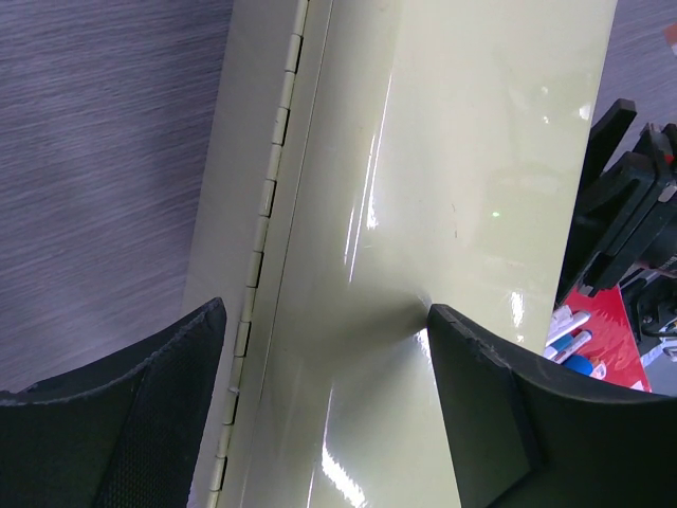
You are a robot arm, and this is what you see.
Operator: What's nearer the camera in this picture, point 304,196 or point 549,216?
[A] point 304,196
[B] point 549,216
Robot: [A] point 304,196
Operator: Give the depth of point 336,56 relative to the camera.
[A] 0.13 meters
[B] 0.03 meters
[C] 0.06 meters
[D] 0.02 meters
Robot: [A] 0.13 meters
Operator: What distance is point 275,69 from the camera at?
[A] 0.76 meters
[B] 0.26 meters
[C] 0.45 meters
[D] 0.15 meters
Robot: [D] 0.15 meters
